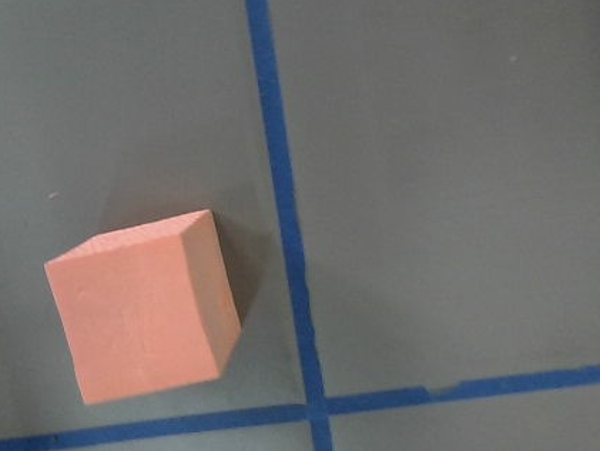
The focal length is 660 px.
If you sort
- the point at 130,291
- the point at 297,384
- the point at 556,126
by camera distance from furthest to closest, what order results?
the point at 297,384 > the point at 556,126 > the point at 130,291

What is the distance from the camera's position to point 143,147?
35.3 cm

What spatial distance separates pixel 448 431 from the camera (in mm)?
375

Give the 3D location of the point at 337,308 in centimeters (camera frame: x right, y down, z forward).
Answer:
(2.0, 4.6, 36.5)

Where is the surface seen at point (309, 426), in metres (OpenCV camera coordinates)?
(0.006, 0.115, 0.378)

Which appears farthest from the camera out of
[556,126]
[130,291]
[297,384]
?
[297,384]

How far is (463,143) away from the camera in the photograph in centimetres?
34.4

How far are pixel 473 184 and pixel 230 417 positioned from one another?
188 mm

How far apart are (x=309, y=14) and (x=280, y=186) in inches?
3.48

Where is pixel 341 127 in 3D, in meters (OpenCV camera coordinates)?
(0.021, -0.051, 0.346)

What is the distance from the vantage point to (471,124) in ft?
1.122

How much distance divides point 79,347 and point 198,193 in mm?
104

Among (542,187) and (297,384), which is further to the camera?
(297,384)

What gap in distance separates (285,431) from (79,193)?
7.02 inches

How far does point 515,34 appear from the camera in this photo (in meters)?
0.333

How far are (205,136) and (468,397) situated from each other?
8.02 inches

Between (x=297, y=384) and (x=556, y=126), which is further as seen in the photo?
(x=297, y=384)

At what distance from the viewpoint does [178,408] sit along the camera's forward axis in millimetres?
382

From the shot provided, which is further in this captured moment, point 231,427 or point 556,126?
point 231,427

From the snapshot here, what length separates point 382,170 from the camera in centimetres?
34.9

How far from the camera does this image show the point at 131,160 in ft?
1.165

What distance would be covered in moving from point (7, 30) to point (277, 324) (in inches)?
8.36

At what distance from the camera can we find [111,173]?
1.172 feet
